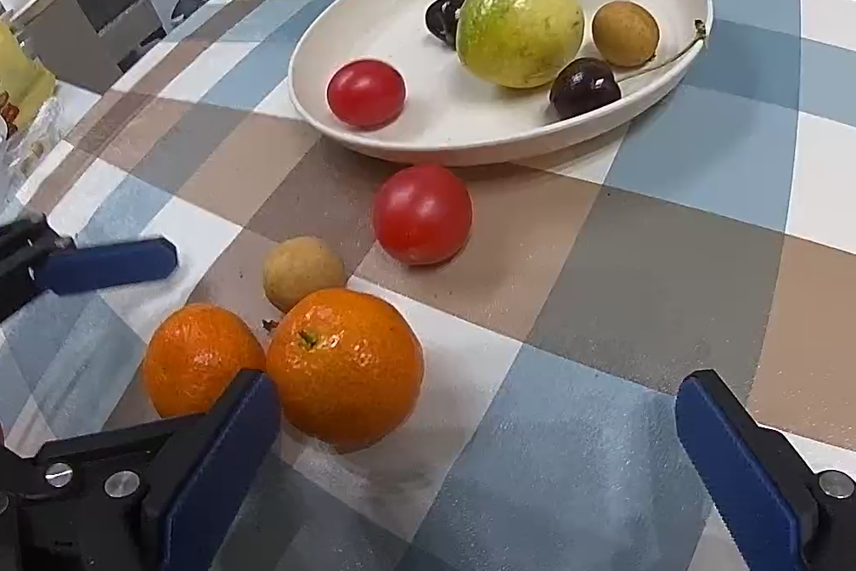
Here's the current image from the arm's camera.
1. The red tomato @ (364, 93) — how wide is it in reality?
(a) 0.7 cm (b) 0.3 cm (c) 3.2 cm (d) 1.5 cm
c
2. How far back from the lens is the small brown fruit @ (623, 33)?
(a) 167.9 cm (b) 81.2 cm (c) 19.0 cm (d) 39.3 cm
c
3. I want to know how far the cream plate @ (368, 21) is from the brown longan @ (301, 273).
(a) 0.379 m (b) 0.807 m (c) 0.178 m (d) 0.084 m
c
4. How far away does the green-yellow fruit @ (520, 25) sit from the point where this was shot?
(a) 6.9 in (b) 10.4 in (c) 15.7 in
a
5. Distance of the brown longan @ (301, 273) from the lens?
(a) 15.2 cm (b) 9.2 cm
a
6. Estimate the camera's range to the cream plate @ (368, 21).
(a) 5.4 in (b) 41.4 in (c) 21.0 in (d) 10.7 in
d
